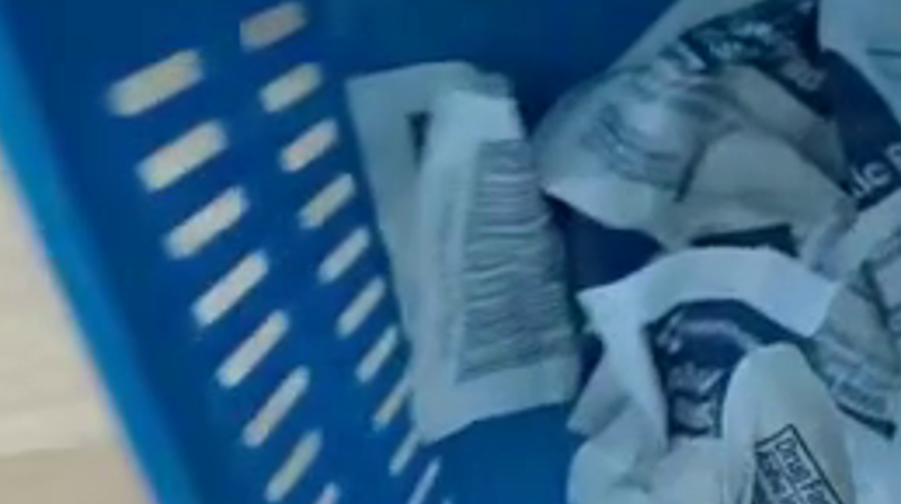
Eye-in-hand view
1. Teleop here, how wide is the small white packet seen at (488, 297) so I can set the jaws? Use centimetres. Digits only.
2
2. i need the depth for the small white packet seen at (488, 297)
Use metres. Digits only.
0.14
